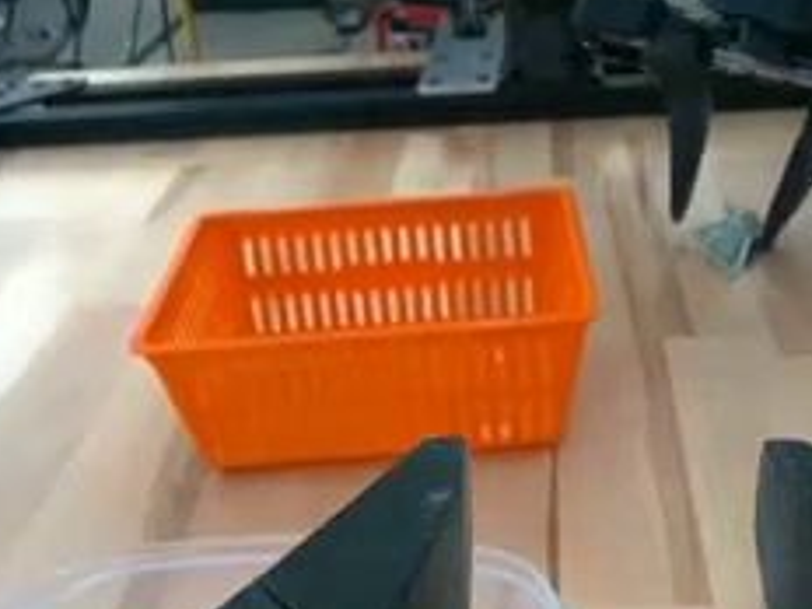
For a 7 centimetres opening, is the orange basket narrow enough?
No

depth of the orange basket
36.8 centimetres

